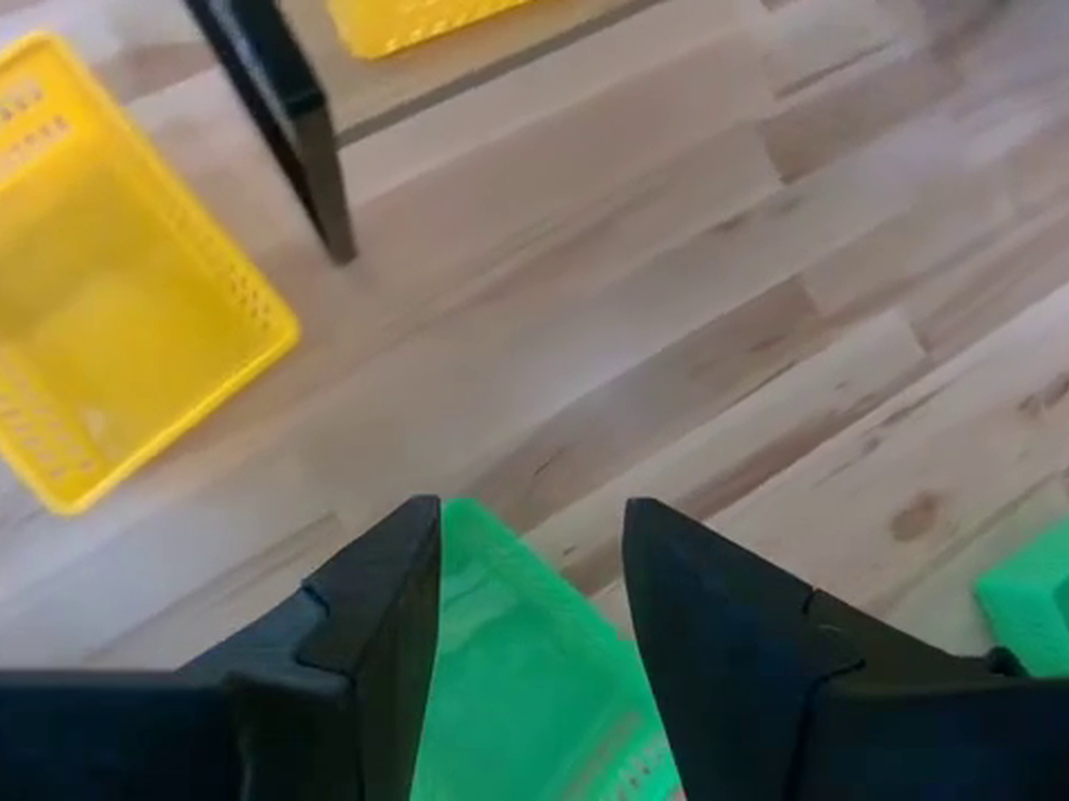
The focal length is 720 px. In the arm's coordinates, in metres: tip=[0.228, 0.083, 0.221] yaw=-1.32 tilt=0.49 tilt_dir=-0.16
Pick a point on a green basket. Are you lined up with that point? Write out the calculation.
Green basket: at (531, 670)
Going straight down, the gripper lands at: (398, 496)
Error right in the image ≈ 0.065 m
Error up in the image ≈ -0.085 m
Image right, in the arm's axes = (cos(yaw), sin(yaw)) = (cos(-1.32), sin(-1.32)) = (0.248, -0.969)
Image up, in the arm's axes = (-sin(yaw), cos(yaw)) = (0.969, 0.248)
Move = error right × image right + error up × image up = 0.065 × (0.248, -0.969) + (-0.085) × (0.969, 0.248) = (-0.066, -0.084) m
Target = tip + move = (0.228, 0.083) + (-0.066, -0.084) = (0.162, -0.001) m
Distance to move = √((-0.066)² + (-0.084)²) = 0.107 m
Lined up (within 0.02 m)? 0.107 ≥ 0.02, so no
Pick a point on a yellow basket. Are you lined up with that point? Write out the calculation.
Yellow basket: at (41, 256)
Going straight down, the gripper lands at: (398, 496)
Error right in the image ≈ -0.161 m
Error up in the image ≈ 0.106 m
Image right, in the arm's axes = (cos(yaw), sin(yaw)) = (cos(-1.32), sin(-1.32)) = (0.248, -0.969)
Image up, in the arm's axes = (-sin(yaw), cos(yaw)) = (0.969, 0.248)
Move = error right × image right + error up × image up = -0.161 × (0.248, -0.969) + 0.106 × (0.969, 0.248) = (0.063, 0.182) m
Target = tip + move = (0.228, 0.083) + (0.063, 0.182) = (0.291, 0.265) m
Distance to move = √(0.063² + 0.182²) = 0.193 m
Lined up (within 0.02 m)? 0.193 ≥ 0.02, so no
